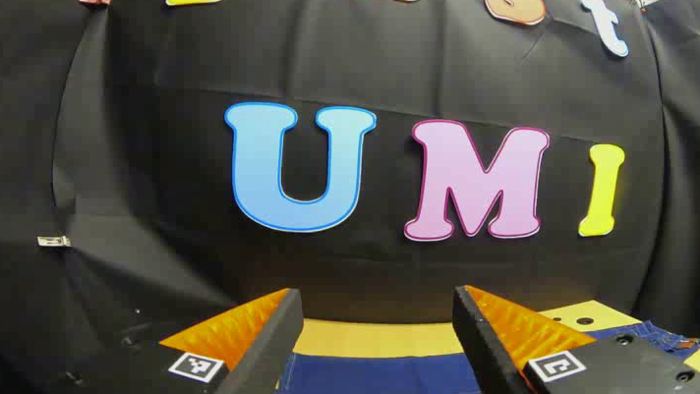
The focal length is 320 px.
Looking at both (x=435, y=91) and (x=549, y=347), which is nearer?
(x=549, y=347)

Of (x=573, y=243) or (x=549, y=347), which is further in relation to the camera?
(x=573, y=243)

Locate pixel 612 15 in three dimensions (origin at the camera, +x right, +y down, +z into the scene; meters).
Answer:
(0.906, -0.672, 0.618)

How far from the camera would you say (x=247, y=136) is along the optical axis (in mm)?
671

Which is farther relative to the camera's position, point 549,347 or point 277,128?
point 277,128

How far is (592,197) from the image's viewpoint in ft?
2.335

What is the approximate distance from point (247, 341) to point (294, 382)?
1.768ft

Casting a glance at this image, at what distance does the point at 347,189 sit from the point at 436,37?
0.467m

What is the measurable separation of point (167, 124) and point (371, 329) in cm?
78.5

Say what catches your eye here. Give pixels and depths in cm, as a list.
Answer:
- black cloth wall (361, 55): 65.5 cm

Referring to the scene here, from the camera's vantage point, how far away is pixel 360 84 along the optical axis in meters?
0.665

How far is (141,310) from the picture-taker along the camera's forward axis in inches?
26.58

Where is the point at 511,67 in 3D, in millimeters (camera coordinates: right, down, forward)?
(414, -367, 662)

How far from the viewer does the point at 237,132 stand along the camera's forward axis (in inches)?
26.35

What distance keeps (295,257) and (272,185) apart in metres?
0.215

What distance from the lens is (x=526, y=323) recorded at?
0.334 ft

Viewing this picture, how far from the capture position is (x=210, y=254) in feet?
2.479

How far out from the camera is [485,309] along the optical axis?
0.122m
